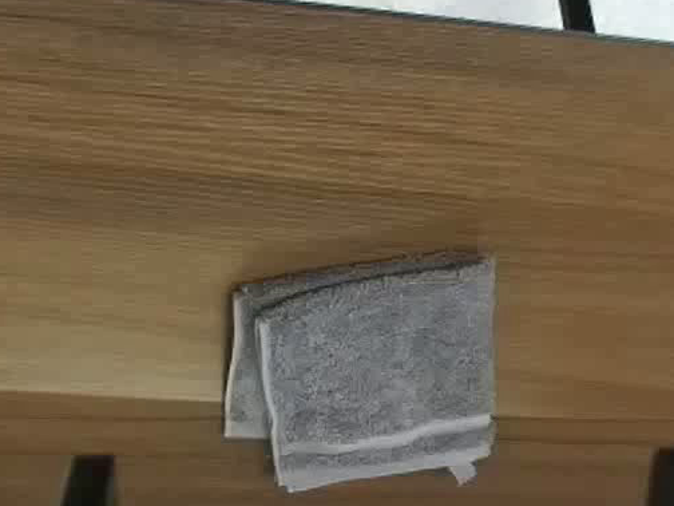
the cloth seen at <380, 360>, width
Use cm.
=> 19.8 cm
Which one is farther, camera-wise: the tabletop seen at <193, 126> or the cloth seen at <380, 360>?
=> The cloth
